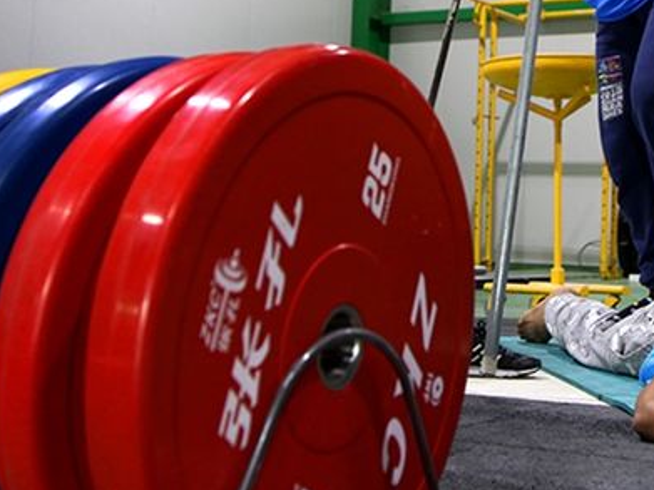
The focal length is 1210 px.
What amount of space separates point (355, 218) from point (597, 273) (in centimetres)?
732

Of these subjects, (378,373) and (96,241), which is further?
(378,373)

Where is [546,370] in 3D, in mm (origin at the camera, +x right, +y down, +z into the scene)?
(544, 310, 3028)

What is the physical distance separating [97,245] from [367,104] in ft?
0.93

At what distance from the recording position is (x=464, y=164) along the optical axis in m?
9.09

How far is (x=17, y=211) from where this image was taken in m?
0.95

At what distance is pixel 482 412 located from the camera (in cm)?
228

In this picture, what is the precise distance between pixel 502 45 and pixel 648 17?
19.8 feet

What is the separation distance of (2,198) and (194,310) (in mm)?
190

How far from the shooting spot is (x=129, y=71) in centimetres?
107

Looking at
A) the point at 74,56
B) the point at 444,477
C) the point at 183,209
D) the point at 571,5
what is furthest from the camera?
the point at 571,5

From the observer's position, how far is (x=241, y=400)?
92cm

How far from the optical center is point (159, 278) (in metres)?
0.82

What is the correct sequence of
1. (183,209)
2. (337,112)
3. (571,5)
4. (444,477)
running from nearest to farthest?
(183,209) < (337,112) < (444,477) < (571,5)

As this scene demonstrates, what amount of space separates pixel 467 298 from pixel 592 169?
291 inches

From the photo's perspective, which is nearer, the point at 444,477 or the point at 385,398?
the point at 385,398

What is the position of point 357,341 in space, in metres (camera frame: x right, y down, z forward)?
(0.03, 0.08, 1.01)

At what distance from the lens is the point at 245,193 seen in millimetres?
900

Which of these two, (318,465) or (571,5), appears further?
(571,5)

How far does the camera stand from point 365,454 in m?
1.09

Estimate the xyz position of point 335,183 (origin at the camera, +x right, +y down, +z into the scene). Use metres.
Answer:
(0.01, -0.05, 1.01)

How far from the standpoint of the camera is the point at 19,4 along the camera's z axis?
6.75m

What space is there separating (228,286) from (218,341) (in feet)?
0.13
